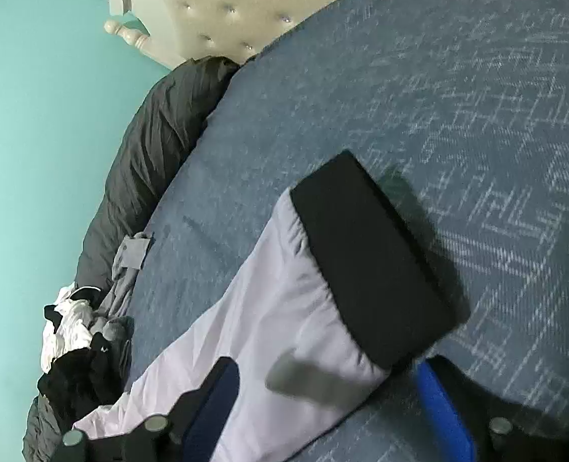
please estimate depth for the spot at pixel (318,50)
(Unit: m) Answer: 0.371 m
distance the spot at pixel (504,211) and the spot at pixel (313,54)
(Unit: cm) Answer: 37.0 cm
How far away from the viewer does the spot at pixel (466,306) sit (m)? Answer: 0.098 m
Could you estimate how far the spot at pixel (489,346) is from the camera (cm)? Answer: 8.4 cm
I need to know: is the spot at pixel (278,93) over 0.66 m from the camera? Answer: no
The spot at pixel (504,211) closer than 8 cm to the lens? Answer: no
